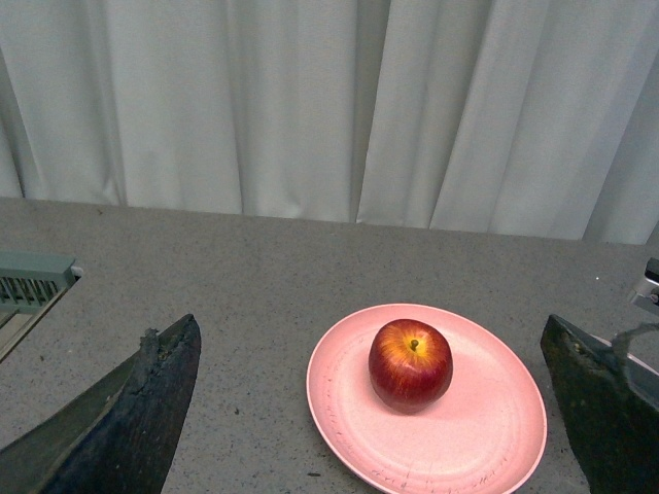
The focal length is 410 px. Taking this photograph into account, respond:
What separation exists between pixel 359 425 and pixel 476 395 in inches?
5.00

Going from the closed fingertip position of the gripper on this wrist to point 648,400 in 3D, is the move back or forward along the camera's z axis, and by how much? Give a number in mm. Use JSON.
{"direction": "back", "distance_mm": 32}

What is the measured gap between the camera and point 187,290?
545mm

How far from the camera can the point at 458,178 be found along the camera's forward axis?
655 millimetres

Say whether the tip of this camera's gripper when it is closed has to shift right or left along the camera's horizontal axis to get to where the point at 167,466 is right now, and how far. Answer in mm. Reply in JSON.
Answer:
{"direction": "left", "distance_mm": 44}

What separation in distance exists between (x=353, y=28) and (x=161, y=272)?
429mm

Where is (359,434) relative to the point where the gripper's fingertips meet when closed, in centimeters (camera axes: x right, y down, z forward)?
(1.8, 14.7, 27.1)

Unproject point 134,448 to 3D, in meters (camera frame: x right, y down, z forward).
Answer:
(-0.034, 0.034, 0.071)

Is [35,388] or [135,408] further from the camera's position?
[35,388]

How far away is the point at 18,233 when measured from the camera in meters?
0.639

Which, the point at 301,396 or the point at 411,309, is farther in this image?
the point at 411,309

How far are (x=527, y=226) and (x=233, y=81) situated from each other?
539mm

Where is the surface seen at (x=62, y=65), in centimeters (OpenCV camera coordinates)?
(-39.9, -28.1, 60.9)

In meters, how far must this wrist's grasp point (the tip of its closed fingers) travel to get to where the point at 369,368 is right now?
0.309

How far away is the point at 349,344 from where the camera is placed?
1.482 feet

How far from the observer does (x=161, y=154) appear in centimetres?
67.6

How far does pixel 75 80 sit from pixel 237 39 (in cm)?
26.6

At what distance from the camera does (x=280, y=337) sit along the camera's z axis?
18.94 inches

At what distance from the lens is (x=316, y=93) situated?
1.984 ft

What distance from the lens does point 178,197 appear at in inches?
28.29

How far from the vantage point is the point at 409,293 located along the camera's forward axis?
56.2cm

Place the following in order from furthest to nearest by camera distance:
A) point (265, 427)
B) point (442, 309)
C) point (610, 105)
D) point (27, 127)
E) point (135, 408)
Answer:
point (27, 127) → point (610, 105) → point (442, 309) → point (265, 427) → point (135, 408)

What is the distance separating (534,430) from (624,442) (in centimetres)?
34.5

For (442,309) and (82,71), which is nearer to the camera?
(442,309)

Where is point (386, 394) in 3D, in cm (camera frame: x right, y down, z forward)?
(5.3, 12.9, 37.3)

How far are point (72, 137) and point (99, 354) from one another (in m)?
0.415

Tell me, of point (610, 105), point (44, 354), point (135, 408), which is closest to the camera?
point (135, 408)
